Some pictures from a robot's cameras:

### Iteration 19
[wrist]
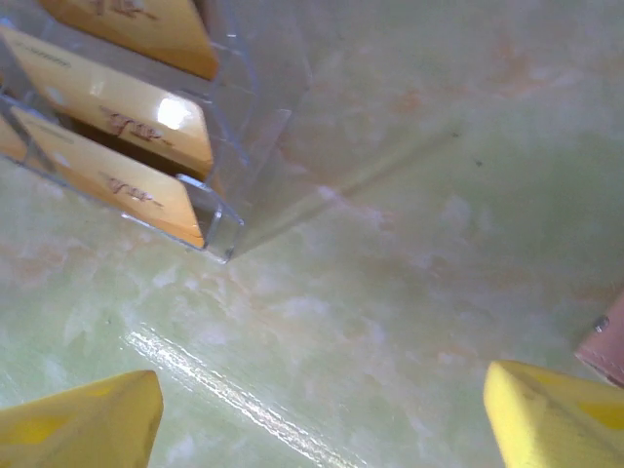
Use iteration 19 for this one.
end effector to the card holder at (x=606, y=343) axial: 2.2 inches.

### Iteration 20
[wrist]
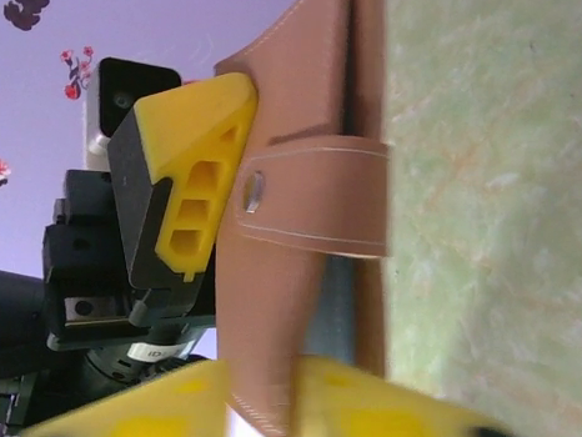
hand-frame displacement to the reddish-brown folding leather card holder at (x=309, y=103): 0.4 inches to the right, 1.8 inches up, 1.1 inches forward.
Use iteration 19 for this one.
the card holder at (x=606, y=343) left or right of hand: Right.
